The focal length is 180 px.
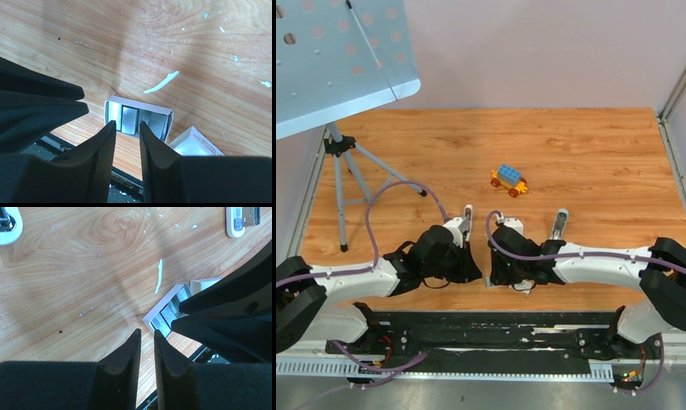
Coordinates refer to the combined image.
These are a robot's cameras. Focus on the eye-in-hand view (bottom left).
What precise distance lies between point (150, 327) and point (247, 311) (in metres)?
0.088

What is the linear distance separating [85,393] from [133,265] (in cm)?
14.1

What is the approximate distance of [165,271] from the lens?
183 millimetres

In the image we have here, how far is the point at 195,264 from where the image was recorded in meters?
0.203

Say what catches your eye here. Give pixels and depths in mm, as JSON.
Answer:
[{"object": "open white box", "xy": [159, 305], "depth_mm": 178}, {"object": "staples", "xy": [167, 317], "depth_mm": 175}]

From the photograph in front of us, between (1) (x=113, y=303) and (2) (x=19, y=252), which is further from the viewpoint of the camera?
(1) (x=113, y=303)

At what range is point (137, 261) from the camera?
0.165m

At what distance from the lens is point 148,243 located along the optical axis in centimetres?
16.8

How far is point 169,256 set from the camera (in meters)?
0.182

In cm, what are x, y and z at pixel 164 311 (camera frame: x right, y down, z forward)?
(2.8, 0.3, 17.4)

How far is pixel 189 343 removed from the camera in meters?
0.219

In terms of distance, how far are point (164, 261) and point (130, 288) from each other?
1.79 inches

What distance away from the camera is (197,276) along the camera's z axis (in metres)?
0.208

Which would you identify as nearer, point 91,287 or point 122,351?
point 122,351

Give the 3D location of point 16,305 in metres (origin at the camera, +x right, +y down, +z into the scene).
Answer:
(-0.078, -0.002, 0.124)

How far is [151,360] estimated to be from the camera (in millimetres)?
191

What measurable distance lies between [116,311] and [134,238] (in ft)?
0.214

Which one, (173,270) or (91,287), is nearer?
(91,287)
